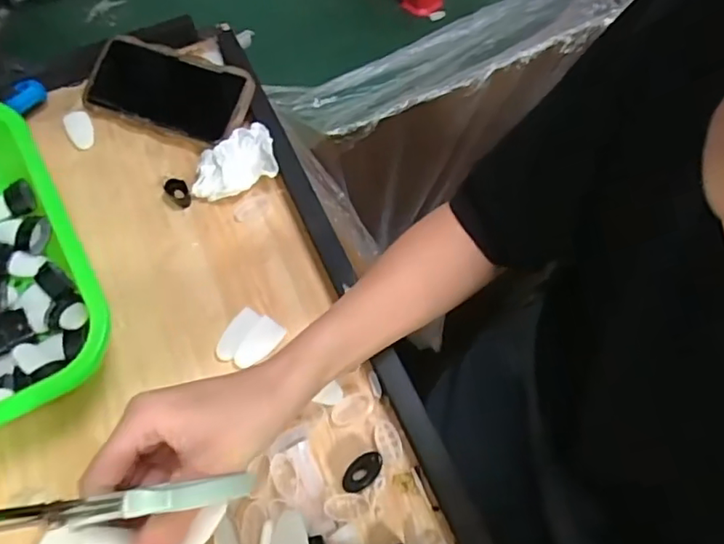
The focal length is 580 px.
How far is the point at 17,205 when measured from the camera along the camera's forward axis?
1.685 feet

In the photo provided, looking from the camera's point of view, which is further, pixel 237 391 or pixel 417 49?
pixel 417 49

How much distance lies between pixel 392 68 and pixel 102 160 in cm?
36.7

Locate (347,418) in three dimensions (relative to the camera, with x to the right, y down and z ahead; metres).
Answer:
(-0.011, 0.110, 0.433)

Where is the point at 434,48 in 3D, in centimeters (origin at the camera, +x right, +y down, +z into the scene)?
(9.3, -28.9, 74.7)

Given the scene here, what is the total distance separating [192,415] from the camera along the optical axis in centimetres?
30.1

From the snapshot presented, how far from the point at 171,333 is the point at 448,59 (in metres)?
0.504

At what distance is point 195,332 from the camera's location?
0.484 meters

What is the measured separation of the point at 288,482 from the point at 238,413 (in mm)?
129

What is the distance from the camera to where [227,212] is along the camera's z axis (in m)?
0.527

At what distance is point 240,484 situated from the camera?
295 mm

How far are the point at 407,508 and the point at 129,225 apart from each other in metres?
0.352

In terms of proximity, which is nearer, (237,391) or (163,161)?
(237,391)

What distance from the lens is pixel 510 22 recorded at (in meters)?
0.764

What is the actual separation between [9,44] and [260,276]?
1416 mm

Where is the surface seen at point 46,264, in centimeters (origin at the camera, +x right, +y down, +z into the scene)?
(-26.6, -0.6, 48.7)

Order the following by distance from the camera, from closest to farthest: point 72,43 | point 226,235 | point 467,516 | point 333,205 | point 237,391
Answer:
point 237,391 → point 467,516 → point 226,235 → point 333,205 → point 72,43

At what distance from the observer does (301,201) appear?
1.658ft

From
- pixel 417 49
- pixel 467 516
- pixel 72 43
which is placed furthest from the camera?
pixel 72 43

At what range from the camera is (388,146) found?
0.723 m

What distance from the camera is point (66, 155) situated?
57.1cm

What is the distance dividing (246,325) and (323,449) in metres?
0.114

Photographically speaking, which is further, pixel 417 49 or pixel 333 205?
pixel 417 49
